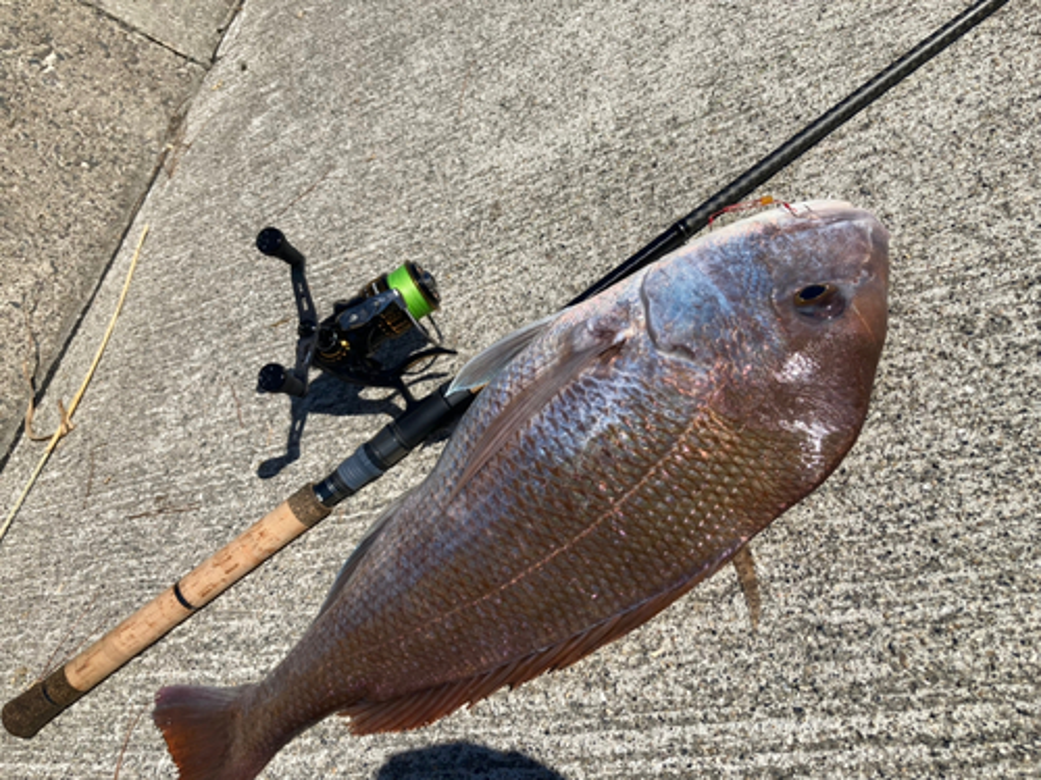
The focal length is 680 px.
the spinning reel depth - 51.0 centimeters.
